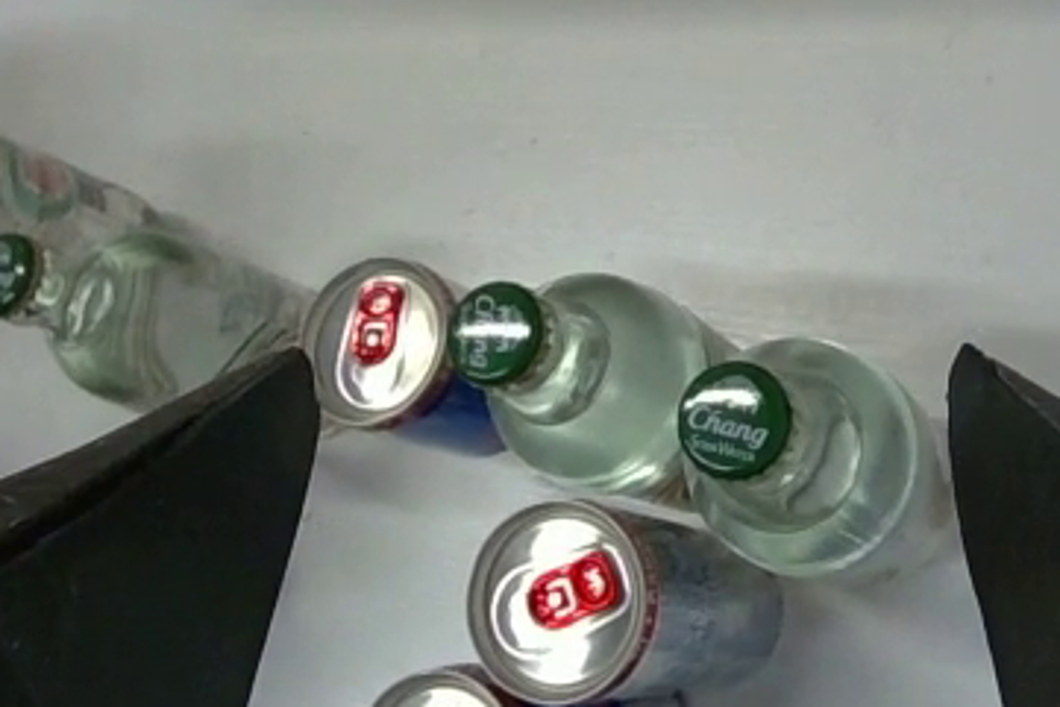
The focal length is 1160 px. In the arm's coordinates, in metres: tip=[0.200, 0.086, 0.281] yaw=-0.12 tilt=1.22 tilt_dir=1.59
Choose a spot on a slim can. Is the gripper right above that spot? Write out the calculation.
Slim can: pixel (594, 605)
Spot straight below the gripper: (883, 493)
Offset right in the image ≈ -0.072 m
Offset up in the image ≈ -0.027 m
Image right, in the arm's axes = (cos(yaw), sin(yaw)) = (cos(-0.12), sin(-0.12)) = (0.993, -0.120)
Image up, in the arm's axes = (-sin(yaw), cos(yaw)) = (0.120, 0.993)
Move = offset right × image right + offset up × image up = -0.072 × (0.993, -0.120) + (-0.027) × (0.120, 0.993) = (-0.075, -0.018) m
Target = tip + move = (0.200, 0.086) + (-0.075, -0.018) = (0.125, 0.068) m
Length of the move = √((-0.075)² + (-0.018)²) = 0.077 m
Lined up (within 0.02 m)? 0.077 ≥ 0.02, so no
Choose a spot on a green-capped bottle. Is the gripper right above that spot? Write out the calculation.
Green-capped bottle: pixel (151, 315)
Spot straight below the gripper: (883, 493)
Offset right in the image ≈ -0.239 m
Offset up in the image ≈ 0.065 m
Image right, in the arm's axes = (cos(yaw), sin(yaw)) = (cos(-0.12), sin(-0.12)) = (0.993, -0.120)
Image up, in the arm's axes = (-sin(yaw), cos(yaw)) = (0.120, 0.993)
Move = offset right × image right + offset up × image up = -0.239 × (0.993, -0.120) + 0.065 × (0.120, 0.993) = (-0.230, 0.093) m
Target = tip + move = (0.200, 0.086) + (-0.230, 0.093) = (-0.030, 0.179) m
Length of the move = √((-0.230)² + 0.093²) = 0.248 m
Lined up (within 0.02 m)? 0.248 ≥ 0.02, so no
